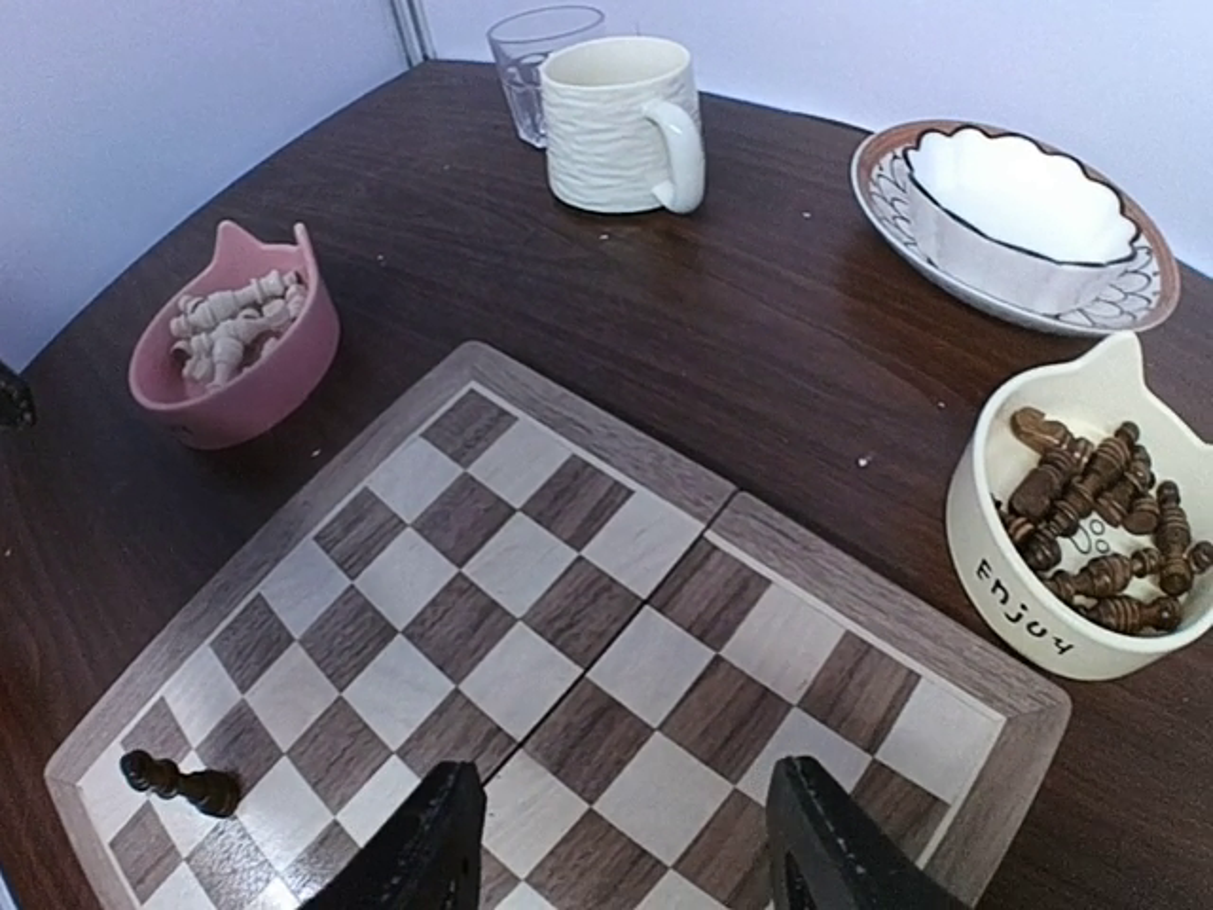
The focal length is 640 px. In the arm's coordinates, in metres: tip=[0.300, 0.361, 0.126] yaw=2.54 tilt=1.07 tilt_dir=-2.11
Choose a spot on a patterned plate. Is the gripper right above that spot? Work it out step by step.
Patterned plate: at (1140, 302)
Where the gripper would land: (663, 828)
Offset right in the picture ≈ 0.277 m
Offset up in the picture ≈ 0.210 m
Picture right, in the arm's axes = (cos(yaw), sin(yaw)) = (cos(2.54), sin(2.54)) = (-0.824, 0.566)
Picture up, in the arm's axes = (-sin(yaw), cos(yaw)) = (-0.566, -0.824)
Move = offset right × picture right + offset up × picture up = 0.277 × (-0.824, 0.566) + 0.210 × (-0.566, -0.824) = (-0.347, -0.016) m
Target = tip + move = (0.300, 0.361) + (-0.347, -0.016) = (-0.047, 0.345) m
Length of the move = √((-0.347)² + (-0.016)²) = 0.347 m
Lined up (within 0.02 m)? 0.347 ≥ 0.02, so no
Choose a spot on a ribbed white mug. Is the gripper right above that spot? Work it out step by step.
Ribbed white mug: at (620, 99)
Where the gripper would land: (663, 828)
Offset right in the picture ≈ 0.001 m
Offset up in the picture ≈ 0.328 m
Picture right, in the arm's axes = (cos(yaw), sin(yaw)) = (cos(2.54), sin(2.54)) = (-0.824, 0.566)
Picture up, in the arm's axes = (-sin(yaw), cos(yaw)) = (-0.566, -0.824)
Move = offset right × picture right + offset up × picture up = 0.001 × (-0.824, 0.566) + 0.328 × (-0.566, -0.824) = (-0.186, -0.270) m
Target = tip + move = (0.300, 0.361) + (-0.186, -0.270) = (0.114, 0.091) m
Length of the move = √((-0.186)² + (-0.270)²) = 0.328 m
Lined up (within 0.02 m)? 0.328 ≥ 0.02, so no
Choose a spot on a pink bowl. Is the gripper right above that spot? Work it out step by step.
Pink bowl: at (234, 412)
Where the gripper would land: (663, 828)
Offset right in the picture ≈ -0.202 m
Offset up in the picture ≈ 0.176 m
Picture right, in the arm's axes = (cos(yaw), sin(yaw)) = (cos(2.54), sin(2.54)) = (-0.824, 0.566)
Picture up, in the arm's axes = (-sin(yaw), cos(yaw)) = (-0.566, -0.824)
Move = offset right × picture right + offset up × picture up = -0.202 × (-0.824, 0.566) + 0.176 × (-0.566, -0.824) = (0.067, -0.259) m
Target = tip + move = (0.300, 0.361) + (0.067, -0.259) = (0.367, 0.102) m
Length of the move = √(0.067² + (-0.259)²) = 0.268 m
Lined up (within 0.02 m)? 0.268 ≥ 0.02, so no
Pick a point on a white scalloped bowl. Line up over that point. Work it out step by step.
White scalloped bowl: at (1013, 218)
Where the gripper would land: (663, 828)
Offset right in the picture ≈ 0.230 m
Offset up in the picture ≈ 0.291 m
Picture right, in the arm's axes = (cos(yaw), sin(yaw)) = (cos(2.54), sin(2.54)) = (-0.824, 0.566)
Picture up, in the arm's axes = (-sin(yaw), cos(yaw)) = (-0.566, -0.824)
Move = offset right × picture right + offset up × picture up = 0.230 × (-0.824, 0.566) + 0.291 × (-0.566, -0.824) = (-0.354, -0.110) m
Target = tip + move = (0.300, 0.361) + (-0.354, -0.110) = (-0.054, 0.251) m
Length of the move = √((-0.354)² + (-0.110)²) = 0.371 m
Lined up to begin with (within 0.02 m)? 0.371 ≥ 0.02, so no
